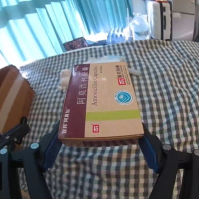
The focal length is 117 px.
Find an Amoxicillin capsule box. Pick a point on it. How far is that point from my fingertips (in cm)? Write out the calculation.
Where the fingertips would meet: pixel (101, 124), depth ~ 12.9 cm
Amoxicillin capsule box: pixel (101, 101), depth ~ 11.4 cm
Ahead = object depth - fingertip depth = 11.4 - 12.9 = -1.5 cm
Right of the fingertips ~ -0.1 cm
Down from the fingertips ~ -2.7 cm
Total distance = sqrt(ahead**2 + right**2 + down**2) = sqrt((-1.5)**2 + (-0.1)**2 + (-2.7)**2) = 3.1 cm
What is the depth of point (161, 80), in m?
0.293
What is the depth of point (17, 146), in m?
0.254
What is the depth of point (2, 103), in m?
0.235
